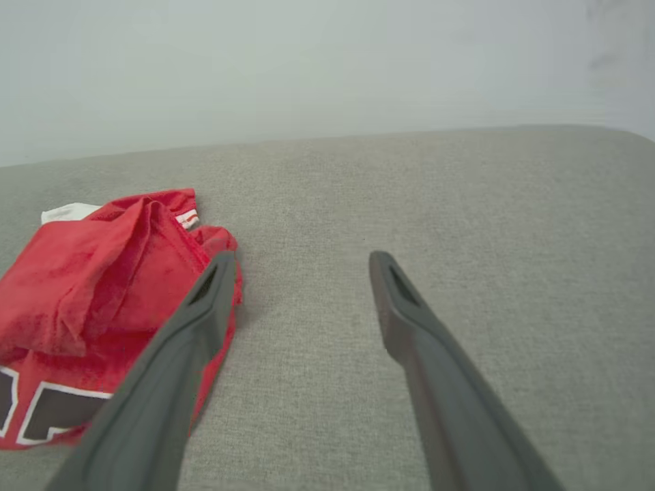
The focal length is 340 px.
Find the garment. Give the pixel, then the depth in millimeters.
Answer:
(67, 314), 140 millimeters

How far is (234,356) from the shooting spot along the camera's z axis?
0.207 meters

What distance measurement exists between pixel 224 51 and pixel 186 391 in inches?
22.91

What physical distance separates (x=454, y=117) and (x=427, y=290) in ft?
1.450

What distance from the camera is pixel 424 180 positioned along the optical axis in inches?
12.96

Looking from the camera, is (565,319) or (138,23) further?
(138,23)

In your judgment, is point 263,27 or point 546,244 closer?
point 546,244

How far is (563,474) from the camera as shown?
162 mm

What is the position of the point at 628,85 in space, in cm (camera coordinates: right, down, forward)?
(46.0, -24.5, 52.1)

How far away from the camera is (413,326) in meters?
0.080

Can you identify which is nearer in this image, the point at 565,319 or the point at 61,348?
the point at 61,348

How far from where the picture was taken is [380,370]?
0.648 ft

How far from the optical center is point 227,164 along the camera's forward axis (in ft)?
1.286

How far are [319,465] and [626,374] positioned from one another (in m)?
0.176

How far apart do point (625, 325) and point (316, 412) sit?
0.195m

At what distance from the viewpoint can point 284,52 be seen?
0.514m

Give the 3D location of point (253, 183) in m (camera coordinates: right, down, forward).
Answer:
(-0.080, -0.067, 0.349)

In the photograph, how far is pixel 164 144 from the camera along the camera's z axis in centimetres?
63.3
